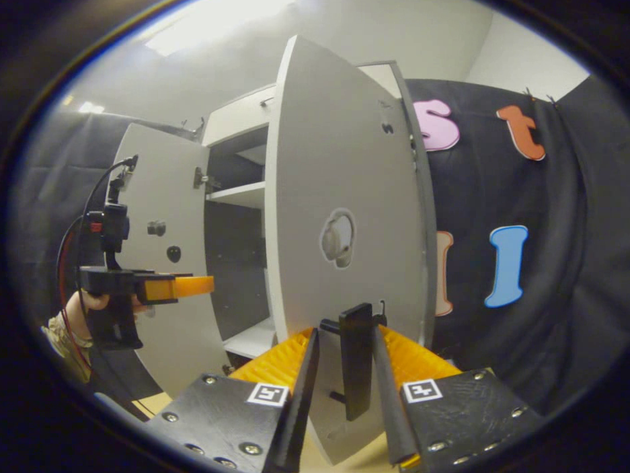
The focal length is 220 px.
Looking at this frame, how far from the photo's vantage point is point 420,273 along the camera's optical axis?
282mm

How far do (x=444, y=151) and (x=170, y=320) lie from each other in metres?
0.871

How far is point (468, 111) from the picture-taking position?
472mm

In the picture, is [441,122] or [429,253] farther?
[441,122]

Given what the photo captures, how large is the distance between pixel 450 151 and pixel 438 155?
0.139 ft

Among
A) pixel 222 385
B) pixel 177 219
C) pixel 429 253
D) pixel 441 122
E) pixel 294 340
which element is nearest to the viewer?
pixel 222 385

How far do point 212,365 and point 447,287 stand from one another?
0.723 meters

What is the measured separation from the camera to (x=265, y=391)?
63mm

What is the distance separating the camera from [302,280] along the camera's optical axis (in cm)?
14.2

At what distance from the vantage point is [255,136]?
46.3cm

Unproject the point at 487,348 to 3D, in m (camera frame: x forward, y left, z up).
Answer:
(0.498, -0.617, -0.476)

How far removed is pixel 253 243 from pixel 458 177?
686 millimetres

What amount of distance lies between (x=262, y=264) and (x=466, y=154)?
78.8 cm

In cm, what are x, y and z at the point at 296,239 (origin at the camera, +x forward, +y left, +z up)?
(14.3, 1.2, -0.2)

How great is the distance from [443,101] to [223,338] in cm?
108.6

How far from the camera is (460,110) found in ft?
1.588

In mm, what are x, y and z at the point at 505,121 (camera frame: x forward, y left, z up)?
(420, -636, 468)

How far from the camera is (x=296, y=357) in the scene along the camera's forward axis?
100 millimetres

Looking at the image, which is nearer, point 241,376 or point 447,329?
point 241,376

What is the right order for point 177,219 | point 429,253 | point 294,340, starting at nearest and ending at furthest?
1. point 294,340
2. point 429,253
3. point 177,219

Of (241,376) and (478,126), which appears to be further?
(478,126)

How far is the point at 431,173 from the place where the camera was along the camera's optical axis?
546mm

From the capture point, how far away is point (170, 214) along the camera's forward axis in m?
0.388
